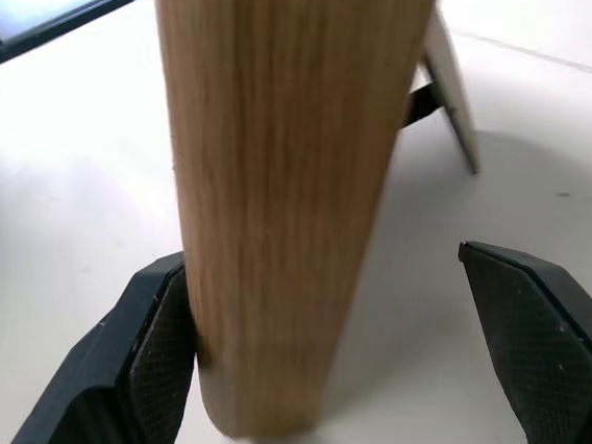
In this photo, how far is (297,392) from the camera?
0.092m

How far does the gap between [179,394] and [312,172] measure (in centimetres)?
4.6

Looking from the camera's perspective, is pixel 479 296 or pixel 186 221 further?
pixel 479 296

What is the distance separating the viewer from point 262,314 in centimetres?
7.3

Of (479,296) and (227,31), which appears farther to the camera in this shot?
(479,296)

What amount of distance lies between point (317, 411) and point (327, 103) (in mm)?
78

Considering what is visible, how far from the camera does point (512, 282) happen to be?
3.06 inches

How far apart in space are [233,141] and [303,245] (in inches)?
0.79

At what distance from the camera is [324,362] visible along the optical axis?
8.9 centimetres

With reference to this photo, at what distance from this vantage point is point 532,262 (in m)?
0.077

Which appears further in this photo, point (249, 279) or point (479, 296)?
point (479, 296)

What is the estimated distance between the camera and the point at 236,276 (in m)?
0.068

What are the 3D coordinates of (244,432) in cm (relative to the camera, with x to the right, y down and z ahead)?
(-1.3, 5.2, 10.1)

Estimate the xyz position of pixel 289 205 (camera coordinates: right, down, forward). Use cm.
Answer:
(-0.1, -0.2, 6.2)

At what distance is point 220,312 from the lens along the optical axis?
7.2cm

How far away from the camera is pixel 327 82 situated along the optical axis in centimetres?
5.5

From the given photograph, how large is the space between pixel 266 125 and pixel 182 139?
13 millimetres

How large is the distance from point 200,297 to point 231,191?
23mm

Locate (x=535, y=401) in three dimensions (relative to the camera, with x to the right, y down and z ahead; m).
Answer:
(0.042, 0.032, 0.072)

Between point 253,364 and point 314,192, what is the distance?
4.0 cm

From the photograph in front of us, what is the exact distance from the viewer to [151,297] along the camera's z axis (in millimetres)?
68
